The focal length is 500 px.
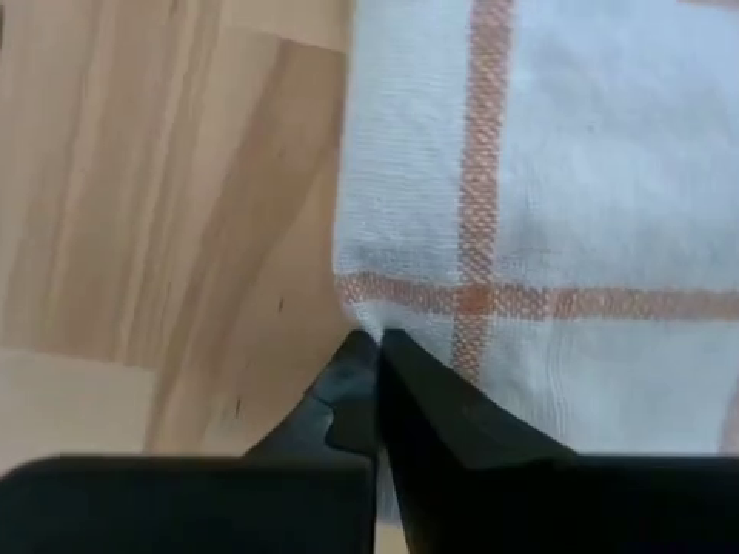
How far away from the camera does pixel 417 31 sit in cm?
10.0

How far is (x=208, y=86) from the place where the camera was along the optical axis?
0.316ft

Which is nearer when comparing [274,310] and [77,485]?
[77,485]

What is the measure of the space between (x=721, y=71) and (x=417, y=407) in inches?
3.76

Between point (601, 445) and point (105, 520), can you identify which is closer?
point (105, 520)

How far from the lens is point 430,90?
102 mm

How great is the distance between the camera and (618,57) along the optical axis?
105 mm

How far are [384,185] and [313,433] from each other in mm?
57

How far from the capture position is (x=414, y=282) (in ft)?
0.35

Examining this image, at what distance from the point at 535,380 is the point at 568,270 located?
0.03 metres

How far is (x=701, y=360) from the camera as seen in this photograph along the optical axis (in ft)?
0.40

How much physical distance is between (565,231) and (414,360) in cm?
4.6

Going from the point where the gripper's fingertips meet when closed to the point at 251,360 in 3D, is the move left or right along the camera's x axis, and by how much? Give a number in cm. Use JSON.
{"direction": "left", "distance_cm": 2.7}

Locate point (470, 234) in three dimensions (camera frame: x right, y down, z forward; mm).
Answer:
(21, -9, 107)

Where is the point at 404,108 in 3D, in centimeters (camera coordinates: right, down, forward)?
(0.7, -3.4, 10.2)

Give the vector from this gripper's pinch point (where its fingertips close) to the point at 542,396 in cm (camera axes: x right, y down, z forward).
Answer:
(3.7, 0.8, 0.5)

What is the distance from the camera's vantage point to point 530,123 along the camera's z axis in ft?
0.35

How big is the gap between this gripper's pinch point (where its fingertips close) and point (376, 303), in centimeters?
1.3

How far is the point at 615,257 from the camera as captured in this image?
0.11 meters

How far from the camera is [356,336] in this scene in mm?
102

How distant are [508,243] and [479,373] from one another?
29 mm

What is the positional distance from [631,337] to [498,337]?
3.1 centimetres

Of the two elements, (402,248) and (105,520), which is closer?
(105,520)

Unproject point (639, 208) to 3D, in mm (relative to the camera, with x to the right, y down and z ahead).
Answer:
(57, -14, 110)
